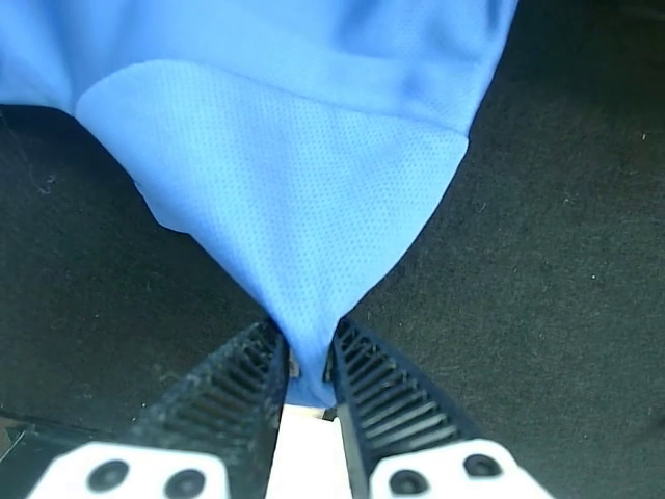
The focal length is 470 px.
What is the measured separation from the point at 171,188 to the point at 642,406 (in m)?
0.249

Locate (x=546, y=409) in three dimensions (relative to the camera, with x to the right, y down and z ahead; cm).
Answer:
(11.2, 8.5, 24.2)

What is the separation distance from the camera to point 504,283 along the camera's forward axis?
8.67 inches

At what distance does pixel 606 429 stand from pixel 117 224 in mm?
262

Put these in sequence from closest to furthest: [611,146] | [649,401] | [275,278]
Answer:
[275,278] < [611,146] < [649,401]

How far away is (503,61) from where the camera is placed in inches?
7.29

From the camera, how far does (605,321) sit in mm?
225

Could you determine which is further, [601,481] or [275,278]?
[601,481]

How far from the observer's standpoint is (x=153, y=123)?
0.448 feet

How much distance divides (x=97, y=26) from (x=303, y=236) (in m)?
0.101

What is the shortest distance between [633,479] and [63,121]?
0.333 metres

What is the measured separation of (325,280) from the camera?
126 mm

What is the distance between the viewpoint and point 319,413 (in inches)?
9.42

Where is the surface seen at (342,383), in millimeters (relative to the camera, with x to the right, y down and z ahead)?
(3, 31, 103)

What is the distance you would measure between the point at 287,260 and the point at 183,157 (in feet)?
0.138

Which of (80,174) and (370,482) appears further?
(80,174)

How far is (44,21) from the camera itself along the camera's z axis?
0.160m

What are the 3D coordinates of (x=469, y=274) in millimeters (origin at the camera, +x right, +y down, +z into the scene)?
(66, 16, 219)

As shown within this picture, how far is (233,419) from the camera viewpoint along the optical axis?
8.8cm

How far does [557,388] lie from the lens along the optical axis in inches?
9.37

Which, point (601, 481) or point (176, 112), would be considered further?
point (601, 481)

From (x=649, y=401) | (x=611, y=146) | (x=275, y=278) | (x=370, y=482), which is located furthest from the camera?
(x=649, y=401)

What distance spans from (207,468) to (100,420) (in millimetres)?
214
